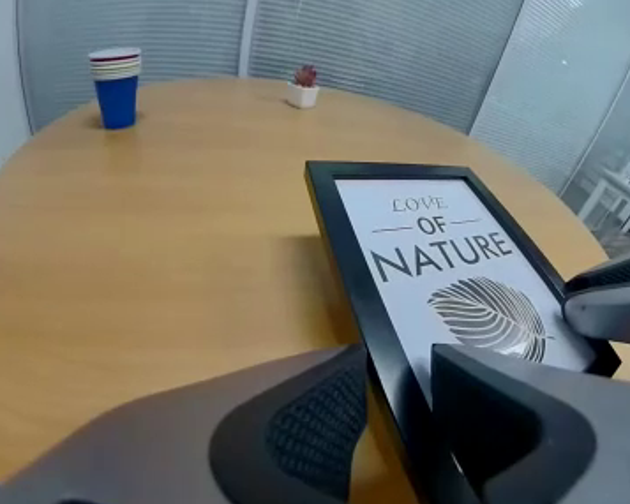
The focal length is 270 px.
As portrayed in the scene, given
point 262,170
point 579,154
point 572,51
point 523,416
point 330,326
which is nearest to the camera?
point 523,416

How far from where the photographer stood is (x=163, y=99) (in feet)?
1.584

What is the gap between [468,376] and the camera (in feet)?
0.232

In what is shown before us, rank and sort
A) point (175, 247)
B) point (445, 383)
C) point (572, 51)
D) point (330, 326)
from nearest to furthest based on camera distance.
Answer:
point (445, 383), point (330, 326), point (175, 247), point (572, 51)

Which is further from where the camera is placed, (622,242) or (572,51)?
(622,242)

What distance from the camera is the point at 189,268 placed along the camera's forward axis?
0.668 ft

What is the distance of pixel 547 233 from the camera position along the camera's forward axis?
0.305 metres

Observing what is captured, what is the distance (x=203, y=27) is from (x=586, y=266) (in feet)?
4.407

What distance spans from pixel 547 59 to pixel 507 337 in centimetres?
164.7

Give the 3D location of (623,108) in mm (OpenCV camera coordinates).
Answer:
(2182, -1034, 900)

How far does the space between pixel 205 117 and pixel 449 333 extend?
1.593 feet

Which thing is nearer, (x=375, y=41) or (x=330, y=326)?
(x=330, y=326)

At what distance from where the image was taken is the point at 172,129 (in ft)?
1.246

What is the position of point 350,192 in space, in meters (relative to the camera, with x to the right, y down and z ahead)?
(0.020, -0.034, 0.152)

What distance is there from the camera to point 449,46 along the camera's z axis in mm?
854

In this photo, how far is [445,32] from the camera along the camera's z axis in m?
0.812

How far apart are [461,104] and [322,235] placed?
1.352 metres

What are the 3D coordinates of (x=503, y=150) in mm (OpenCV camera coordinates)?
(1085, -595, 1218)

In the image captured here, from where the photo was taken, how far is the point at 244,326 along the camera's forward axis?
0.575 feet

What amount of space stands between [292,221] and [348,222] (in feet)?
0.407

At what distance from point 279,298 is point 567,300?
0.618 feet

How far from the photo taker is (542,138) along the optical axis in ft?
3.755

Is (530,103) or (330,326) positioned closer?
(330,326)
